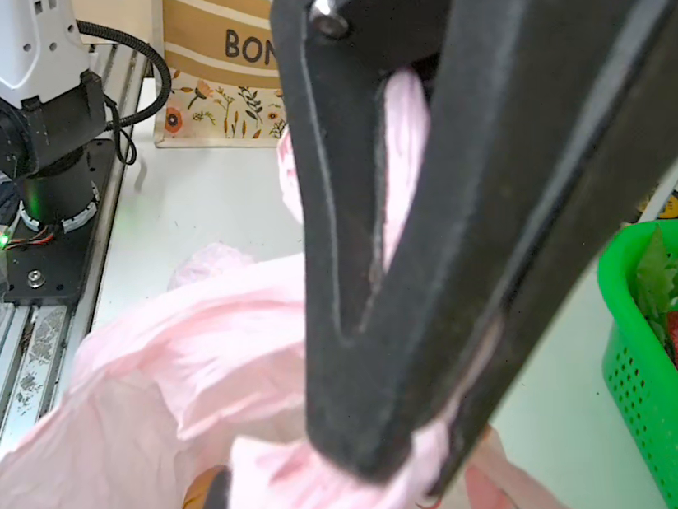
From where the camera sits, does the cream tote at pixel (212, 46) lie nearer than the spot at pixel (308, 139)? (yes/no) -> No
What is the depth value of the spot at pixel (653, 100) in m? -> 0.070 meters
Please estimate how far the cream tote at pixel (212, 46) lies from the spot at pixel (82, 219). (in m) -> 0.193 meters
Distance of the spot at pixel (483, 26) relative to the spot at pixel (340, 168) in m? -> 0.034 meters
